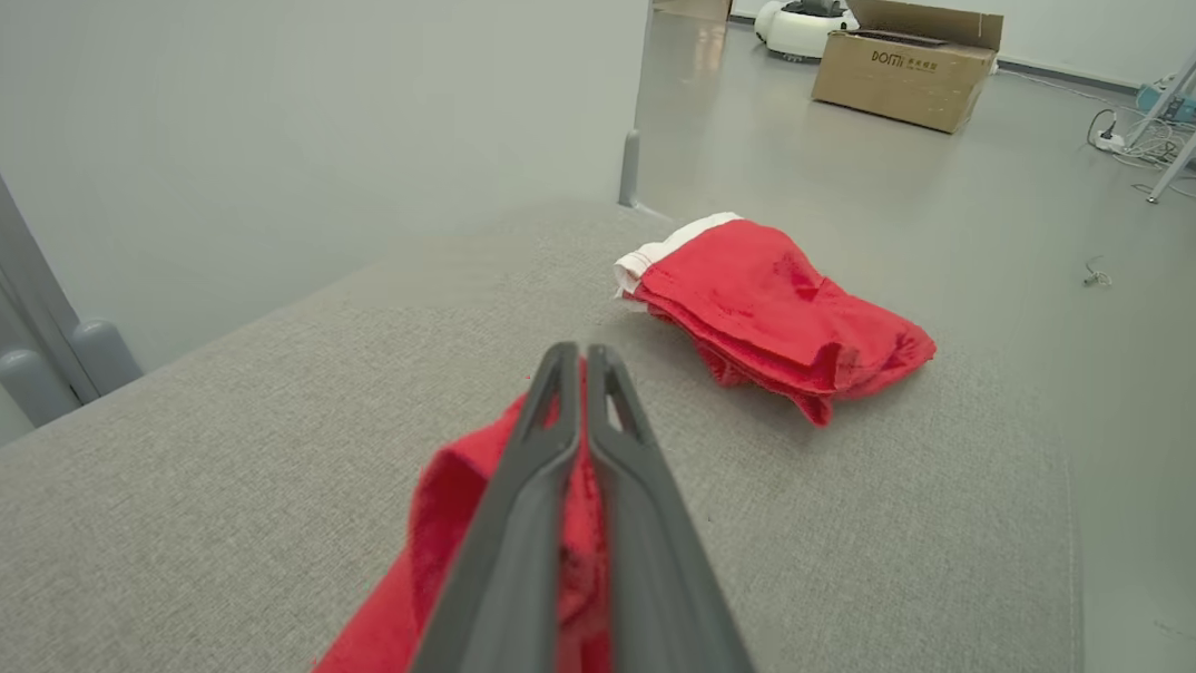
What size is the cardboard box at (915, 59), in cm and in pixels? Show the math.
Real size ≈ 63.8 cm
Endpoints: (829, 38), (987, 77)
Apparent size = √((987 - 829)² + (77 - 38)²) = 163 px
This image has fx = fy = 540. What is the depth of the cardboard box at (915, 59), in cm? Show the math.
Distance from the camera = focal length × real size / apparent size = 540 × 63.8 / 163 = 211.4 cm
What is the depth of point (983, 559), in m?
0.25
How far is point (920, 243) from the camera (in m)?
1.56
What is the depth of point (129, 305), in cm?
56.7
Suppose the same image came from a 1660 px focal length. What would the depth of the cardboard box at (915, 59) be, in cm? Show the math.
Distance from the camera = focal length × real size / apparent size = 1660 × 63.8 / 163 = 649.7 cm
